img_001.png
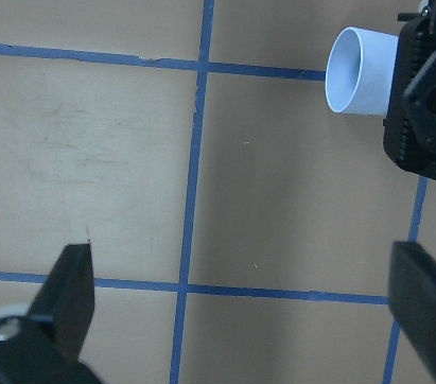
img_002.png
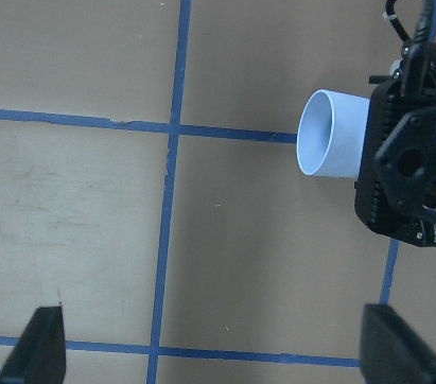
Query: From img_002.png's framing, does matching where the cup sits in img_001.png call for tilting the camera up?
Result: no
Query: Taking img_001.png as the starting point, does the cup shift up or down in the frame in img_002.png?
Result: down
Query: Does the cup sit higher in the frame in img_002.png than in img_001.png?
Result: no
